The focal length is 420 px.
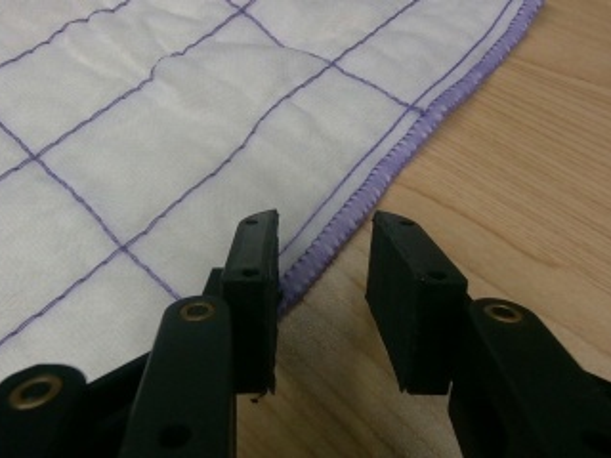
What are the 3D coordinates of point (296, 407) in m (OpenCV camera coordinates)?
(-0.002, 0.043, 0.099)

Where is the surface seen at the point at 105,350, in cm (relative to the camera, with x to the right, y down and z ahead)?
(-5.0, 3.0, 10.1)

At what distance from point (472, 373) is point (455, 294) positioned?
0.50 inches

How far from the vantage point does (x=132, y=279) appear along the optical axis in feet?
0.362

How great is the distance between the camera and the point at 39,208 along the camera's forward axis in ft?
0.391

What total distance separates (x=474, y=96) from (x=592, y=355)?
0.308ft

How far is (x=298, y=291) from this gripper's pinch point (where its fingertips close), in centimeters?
1.1

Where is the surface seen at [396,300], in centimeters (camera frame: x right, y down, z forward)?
(1.7, 1.4, 8.1)

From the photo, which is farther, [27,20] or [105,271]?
[27,20]

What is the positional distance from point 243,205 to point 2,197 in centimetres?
7.3

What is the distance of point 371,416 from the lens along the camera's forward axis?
9.9 centimetres

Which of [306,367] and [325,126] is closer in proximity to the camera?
[306,367]

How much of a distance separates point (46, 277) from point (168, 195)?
0.132 feet

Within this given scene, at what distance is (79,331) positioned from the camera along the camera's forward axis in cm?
10.3

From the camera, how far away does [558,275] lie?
0.121m

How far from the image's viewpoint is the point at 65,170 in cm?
12.6

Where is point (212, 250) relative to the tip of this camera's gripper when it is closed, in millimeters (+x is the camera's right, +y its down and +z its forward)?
(-29, 0, 3)

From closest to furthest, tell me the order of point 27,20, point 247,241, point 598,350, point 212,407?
1. point 212,407
2. point 247,241
3. point 598,350
4. point 27,20

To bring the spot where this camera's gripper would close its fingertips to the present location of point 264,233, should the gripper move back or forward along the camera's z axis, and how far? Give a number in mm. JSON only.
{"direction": "back", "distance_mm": 25}

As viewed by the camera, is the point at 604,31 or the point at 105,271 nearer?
the point at 105,271

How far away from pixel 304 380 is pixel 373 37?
13.0 centimetres

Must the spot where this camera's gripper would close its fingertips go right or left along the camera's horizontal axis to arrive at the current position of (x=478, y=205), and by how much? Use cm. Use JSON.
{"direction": "right", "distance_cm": 5.0}

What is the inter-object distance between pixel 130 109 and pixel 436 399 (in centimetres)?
12.9

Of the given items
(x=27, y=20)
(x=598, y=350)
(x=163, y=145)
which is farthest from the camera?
(x=27, y=20)

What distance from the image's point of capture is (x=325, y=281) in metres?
0.115

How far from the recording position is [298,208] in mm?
125

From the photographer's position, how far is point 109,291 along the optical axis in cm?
10.8
